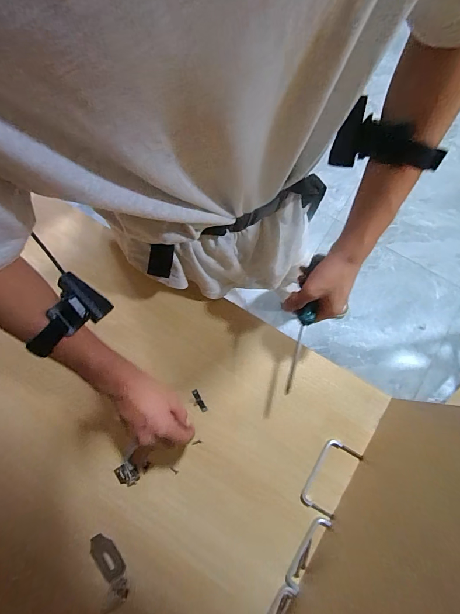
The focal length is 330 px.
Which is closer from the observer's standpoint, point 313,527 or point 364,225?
point 364,225

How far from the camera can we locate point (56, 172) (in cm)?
23.4

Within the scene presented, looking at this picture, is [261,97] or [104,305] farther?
[104,305]

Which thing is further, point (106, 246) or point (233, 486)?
point (106, 246)

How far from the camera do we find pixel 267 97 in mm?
228

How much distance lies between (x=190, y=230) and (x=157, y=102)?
17.0 cm

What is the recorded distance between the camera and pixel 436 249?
132.8 cm

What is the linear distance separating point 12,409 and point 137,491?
0.798 feet

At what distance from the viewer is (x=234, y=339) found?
54.6 centimetres

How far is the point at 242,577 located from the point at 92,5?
0.613m

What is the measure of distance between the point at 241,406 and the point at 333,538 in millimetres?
225

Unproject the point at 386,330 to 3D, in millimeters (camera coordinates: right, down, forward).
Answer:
(592, 87, 1257)

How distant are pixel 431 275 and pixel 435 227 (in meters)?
0.206

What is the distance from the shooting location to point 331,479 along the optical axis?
499 mm

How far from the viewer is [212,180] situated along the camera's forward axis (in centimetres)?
30.2

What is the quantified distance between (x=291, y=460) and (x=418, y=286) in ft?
3.487

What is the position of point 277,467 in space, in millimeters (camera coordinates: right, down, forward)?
(72, 243, 503)

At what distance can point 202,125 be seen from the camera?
22.8 cm

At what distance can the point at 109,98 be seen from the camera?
7.46 inches

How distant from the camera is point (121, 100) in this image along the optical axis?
192 mm

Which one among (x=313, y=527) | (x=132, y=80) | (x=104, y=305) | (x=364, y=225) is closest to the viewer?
(x=132, y=80)

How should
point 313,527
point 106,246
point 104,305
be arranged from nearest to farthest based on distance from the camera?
point 104,305 → point 313,527 → point 106,246

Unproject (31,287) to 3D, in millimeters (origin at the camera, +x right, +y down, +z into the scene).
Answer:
(-217, -21, 364)
